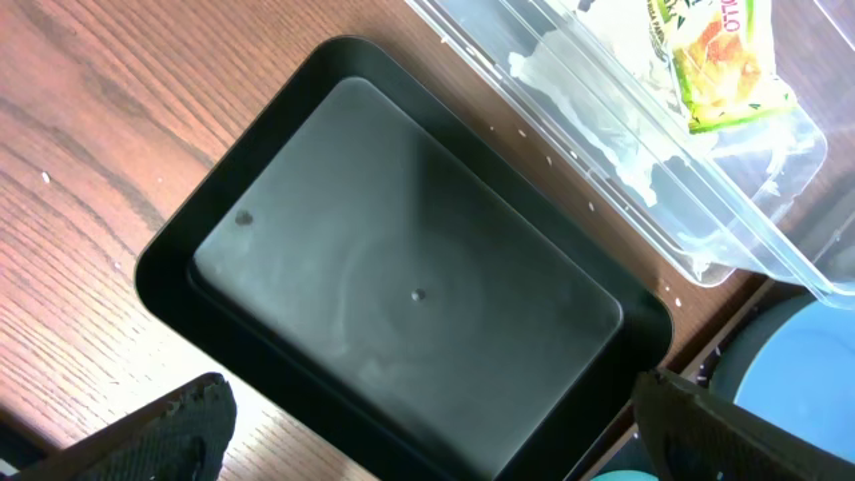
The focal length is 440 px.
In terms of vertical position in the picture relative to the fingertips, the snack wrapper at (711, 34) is further up.
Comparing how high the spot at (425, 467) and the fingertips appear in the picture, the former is lower.
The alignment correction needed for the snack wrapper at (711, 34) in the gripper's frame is 157 mm to the right and 71 mm up.
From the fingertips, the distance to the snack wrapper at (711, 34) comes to 261 mm.
